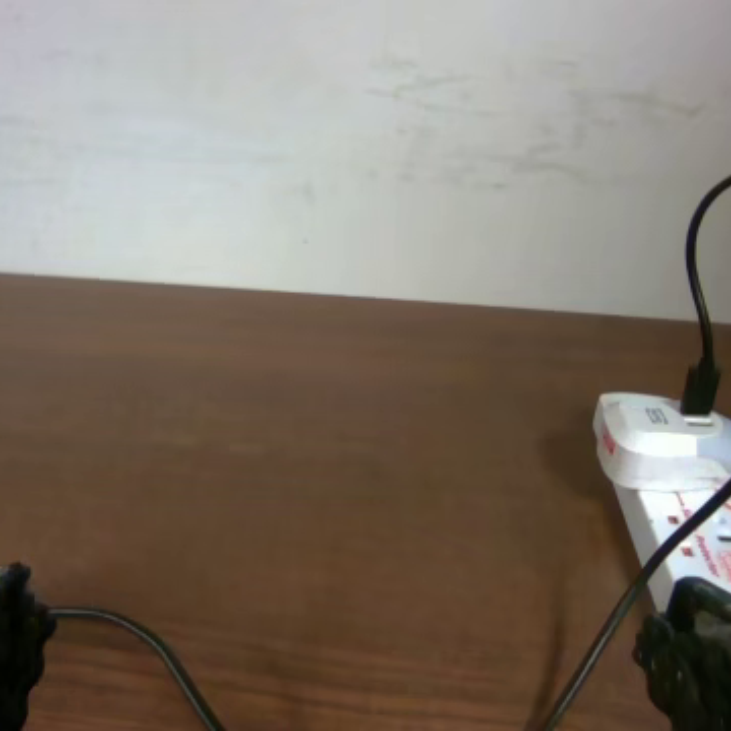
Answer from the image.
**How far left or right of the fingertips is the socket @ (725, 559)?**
That's 6.8 inches right.

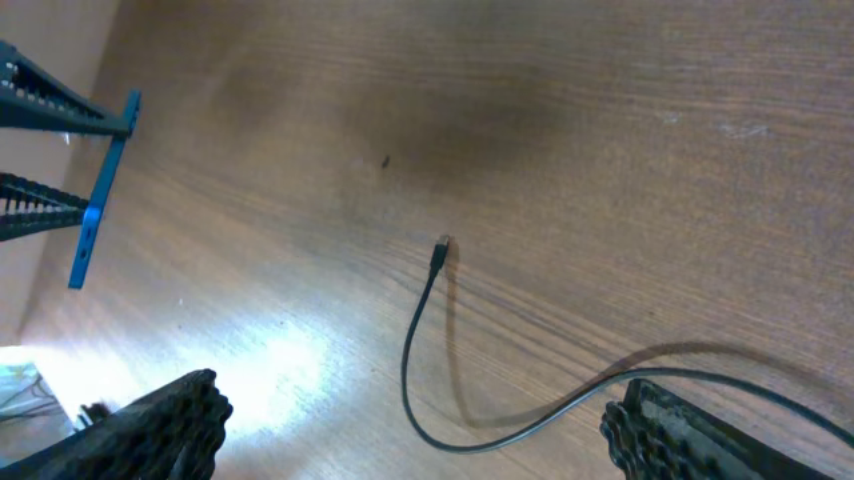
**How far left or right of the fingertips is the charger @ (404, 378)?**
That's 0.6 inches left.

